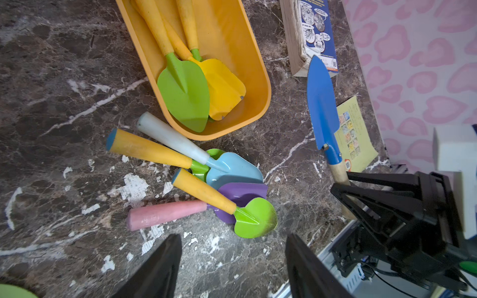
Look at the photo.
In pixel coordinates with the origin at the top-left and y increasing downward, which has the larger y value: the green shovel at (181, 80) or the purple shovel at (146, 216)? the purple shovel
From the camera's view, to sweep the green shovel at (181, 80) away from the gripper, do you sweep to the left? yes
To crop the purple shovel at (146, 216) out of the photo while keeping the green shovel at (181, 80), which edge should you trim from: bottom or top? bottom
